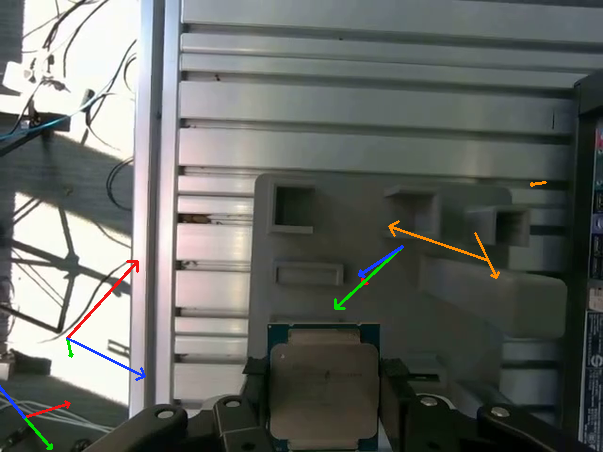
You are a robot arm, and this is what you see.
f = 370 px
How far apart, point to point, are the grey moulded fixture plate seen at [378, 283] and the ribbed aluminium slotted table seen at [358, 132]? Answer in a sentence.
The distance from the grey moulded fixture plate seen at [378, 283] to the ribbed aluminium slotted table seen at [358, 132] is 5.1 inches.

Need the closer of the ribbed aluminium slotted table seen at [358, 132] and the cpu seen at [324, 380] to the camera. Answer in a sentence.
Of the cpu seen at [324, 380] and the ribbed aluminium slotted table seen at [358, 132], the one nearer the lens is the cpu.

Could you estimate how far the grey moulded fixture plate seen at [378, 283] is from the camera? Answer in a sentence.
From the lens, the grey moulded fixture plate seen at [378, 283] is about 12.3 inches away.

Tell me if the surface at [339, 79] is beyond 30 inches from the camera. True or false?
False.

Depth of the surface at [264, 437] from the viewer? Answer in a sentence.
Relative to the camera, the surface at [264, 437] sits at a depth of 3.5 inches.

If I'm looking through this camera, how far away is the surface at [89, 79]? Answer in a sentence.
The picture puts the surface at [89, 79] at a depth of 44.2 inches.

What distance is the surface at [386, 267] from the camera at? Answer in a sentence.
The depth at the surface at [386, 267] is 12.3 inches.

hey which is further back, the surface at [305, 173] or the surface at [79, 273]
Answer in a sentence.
Of the surface at [305, 173] and the surface at [79, 273], the more remote from the camera is the surface at [79, 273].

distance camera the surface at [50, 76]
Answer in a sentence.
The surface at [50, 76] sits 43.6 inches from the camera.

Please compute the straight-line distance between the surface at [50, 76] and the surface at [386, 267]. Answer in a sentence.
The direct distance between the surface at [50, 76] and the surface at [386, 267] works out to 49.1 inches.

